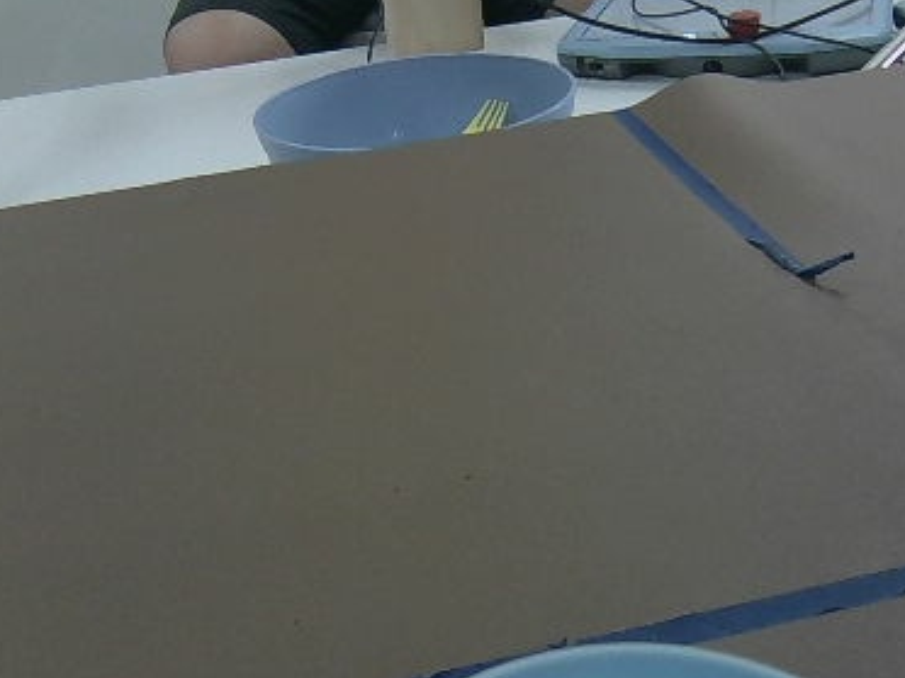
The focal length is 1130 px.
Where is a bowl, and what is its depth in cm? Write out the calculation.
Location: (400, 100)
Edge pixels: (254, 126), (568, 73)
Span in pixels = √((568 - 254)² + (126 - 73)²) = 318 px
Actual span ≈ 19.9 cm
Distance from the camera = focal length × actual span / span in pixels = 1130 × 19.9 / 318 = 70.7 cm
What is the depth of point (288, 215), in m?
0.528
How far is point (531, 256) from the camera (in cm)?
46.4
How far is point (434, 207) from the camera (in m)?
0.520
